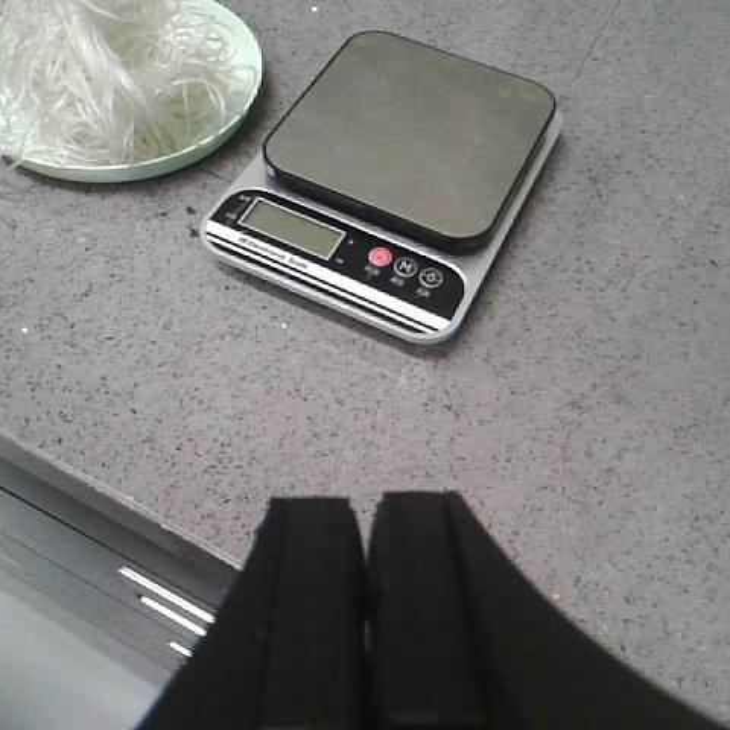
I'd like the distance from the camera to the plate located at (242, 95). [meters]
0.462 meters.
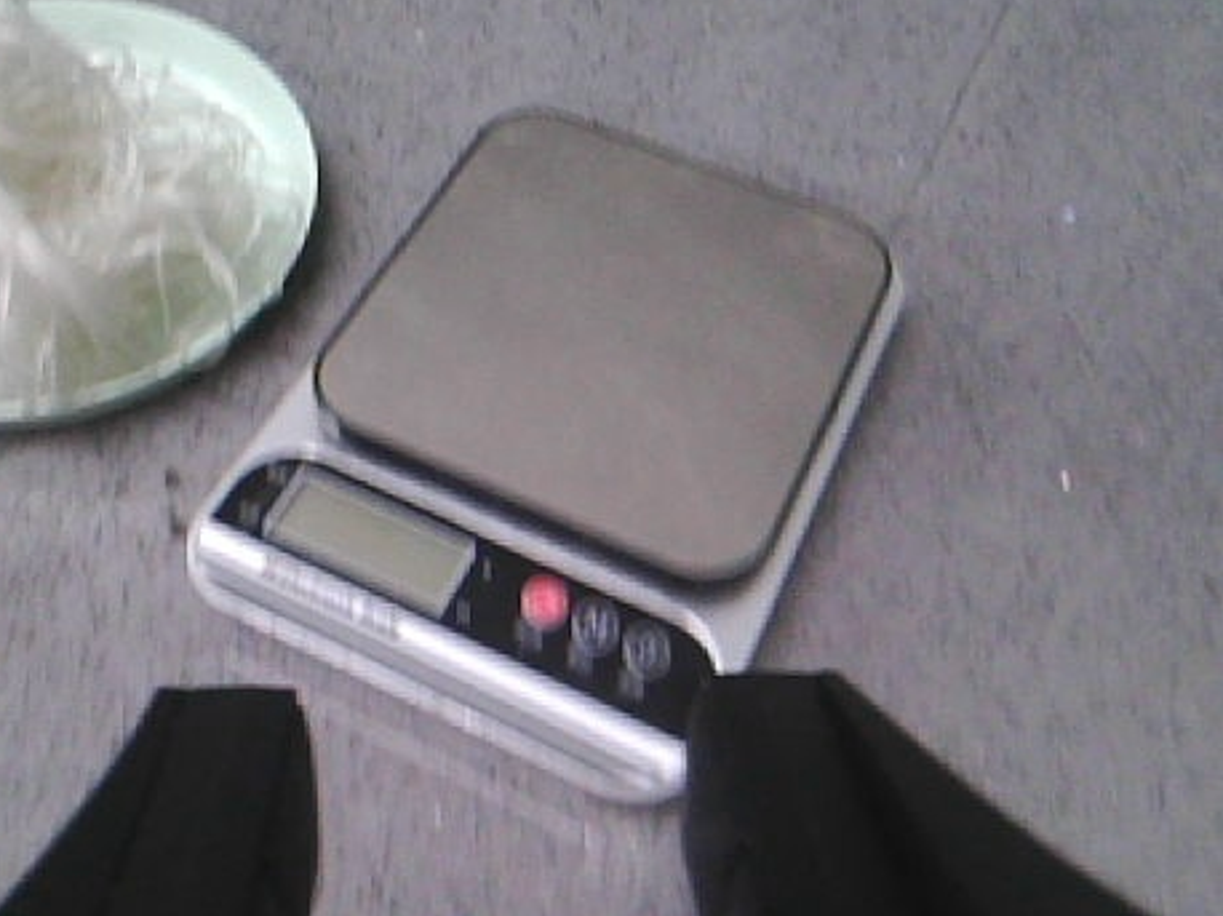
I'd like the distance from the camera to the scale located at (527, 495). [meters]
0.346 meters.
